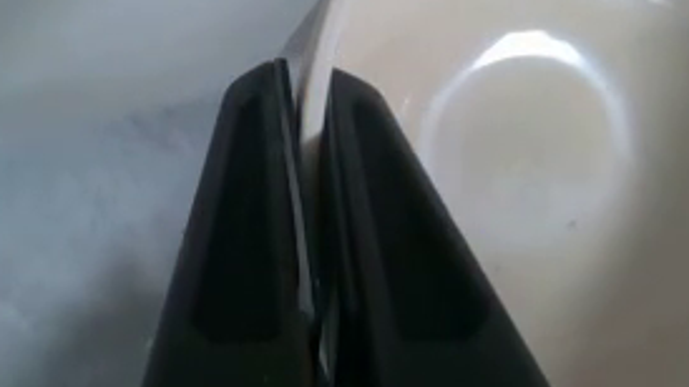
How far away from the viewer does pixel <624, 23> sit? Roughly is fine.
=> Looks like 0.18m.
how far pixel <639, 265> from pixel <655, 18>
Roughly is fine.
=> Close to 0.05m.
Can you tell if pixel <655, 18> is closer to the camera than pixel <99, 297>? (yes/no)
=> yes
